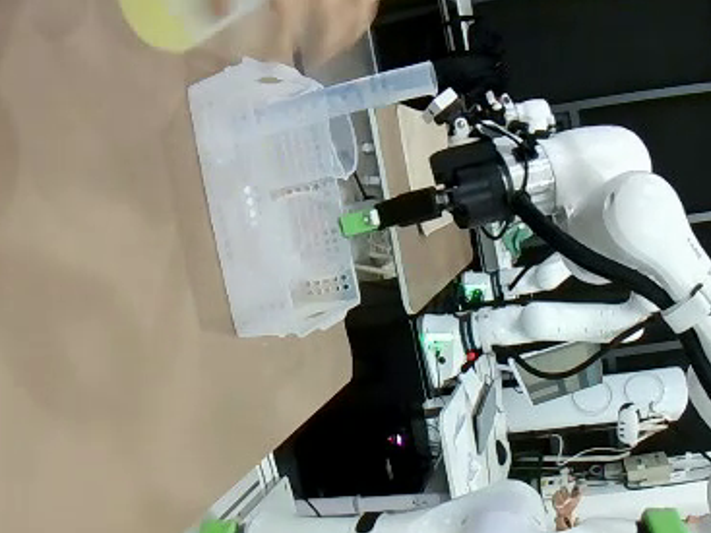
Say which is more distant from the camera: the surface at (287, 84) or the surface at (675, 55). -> surface at (675, 55)
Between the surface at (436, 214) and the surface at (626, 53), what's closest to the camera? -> surface at (436, 214)
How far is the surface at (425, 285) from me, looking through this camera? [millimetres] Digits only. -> 2049
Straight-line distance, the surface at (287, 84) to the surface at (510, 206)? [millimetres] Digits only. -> 293
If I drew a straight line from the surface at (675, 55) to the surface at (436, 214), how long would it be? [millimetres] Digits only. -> 4326
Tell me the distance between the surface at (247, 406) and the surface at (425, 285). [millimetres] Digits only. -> 1373
